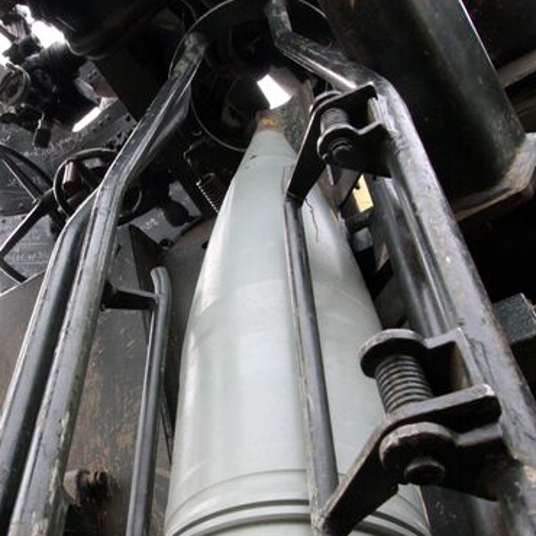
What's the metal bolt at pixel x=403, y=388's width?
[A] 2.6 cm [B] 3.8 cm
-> B
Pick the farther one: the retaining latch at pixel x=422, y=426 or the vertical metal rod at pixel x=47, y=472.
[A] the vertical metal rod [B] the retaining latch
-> A
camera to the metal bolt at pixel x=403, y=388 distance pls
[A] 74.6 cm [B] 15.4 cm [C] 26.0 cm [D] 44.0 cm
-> A
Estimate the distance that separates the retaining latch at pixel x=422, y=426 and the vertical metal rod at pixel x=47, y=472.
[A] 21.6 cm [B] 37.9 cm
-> B
